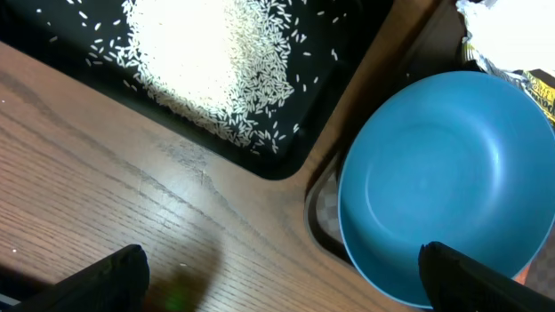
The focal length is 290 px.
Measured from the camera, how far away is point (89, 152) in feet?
0.81

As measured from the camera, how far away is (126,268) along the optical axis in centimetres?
8.4

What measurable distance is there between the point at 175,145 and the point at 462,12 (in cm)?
28.2

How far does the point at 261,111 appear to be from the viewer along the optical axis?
0.25m

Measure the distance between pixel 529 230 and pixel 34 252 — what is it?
445 mm

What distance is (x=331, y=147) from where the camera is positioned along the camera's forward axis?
0.27 meters

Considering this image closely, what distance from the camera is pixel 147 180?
0.836 ft

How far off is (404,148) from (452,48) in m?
0.10

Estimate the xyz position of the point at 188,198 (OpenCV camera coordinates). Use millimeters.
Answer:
(-80, 38, 261)

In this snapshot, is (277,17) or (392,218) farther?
(392,218)

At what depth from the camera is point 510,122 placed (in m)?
0.26

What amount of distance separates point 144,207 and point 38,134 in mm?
104

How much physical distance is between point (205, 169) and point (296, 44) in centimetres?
13.6

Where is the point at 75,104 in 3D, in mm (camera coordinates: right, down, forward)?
(-168, -43, 240)

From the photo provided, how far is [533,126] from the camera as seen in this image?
0.809 feet

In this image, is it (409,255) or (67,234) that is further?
(409,255)

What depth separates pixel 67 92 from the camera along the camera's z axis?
0.24 m

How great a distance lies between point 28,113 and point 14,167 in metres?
0.05

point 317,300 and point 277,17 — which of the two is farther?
point 317,300

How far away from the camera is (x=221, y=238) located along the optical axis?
269 mm

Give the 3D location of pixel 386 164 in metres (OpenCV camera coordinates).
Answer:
(0.104, 0.008, 0.273)
